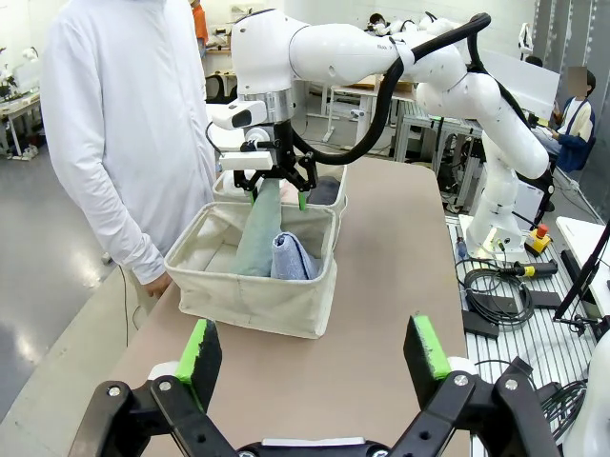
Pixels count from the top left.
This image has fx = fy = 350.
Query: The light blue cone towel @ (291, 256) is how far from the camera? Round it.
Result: 0.49 m
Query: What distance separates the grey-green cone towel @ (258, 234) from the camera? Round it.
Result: 0.60 m
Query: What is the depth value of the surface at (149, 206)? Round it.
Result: 0.77 m
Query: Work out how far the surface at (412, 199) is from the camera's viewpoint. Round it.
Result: 0.98 m
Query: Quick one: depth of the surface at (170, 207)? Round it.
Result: 0.81 m
